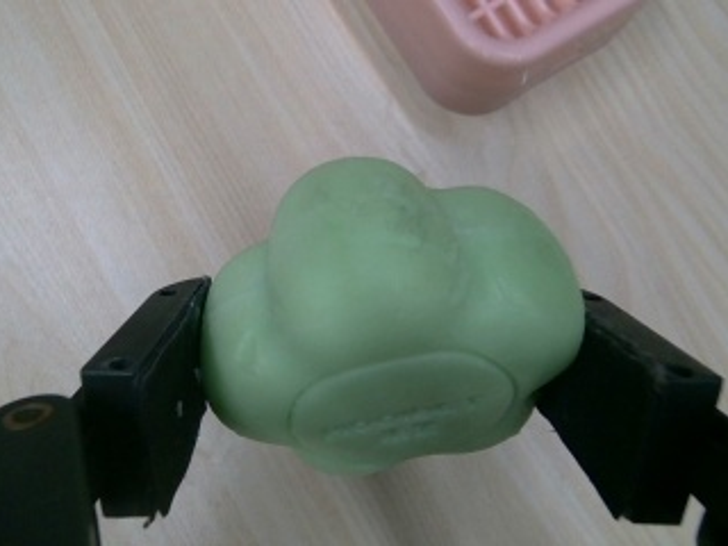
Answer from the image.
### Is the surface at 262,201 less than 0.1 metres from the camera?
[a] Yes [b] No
[b]

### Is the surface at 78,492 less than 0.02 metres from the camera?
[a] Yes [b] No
[b]

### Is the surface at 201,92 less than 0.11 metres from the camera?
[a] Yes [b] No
[b]

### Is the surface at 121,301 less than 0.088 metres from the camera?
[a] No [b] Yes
[a]

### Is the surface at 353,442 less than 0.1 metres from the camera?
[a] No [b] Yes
[b]

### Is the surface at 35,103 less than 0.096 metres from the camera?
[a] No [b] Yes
[a]

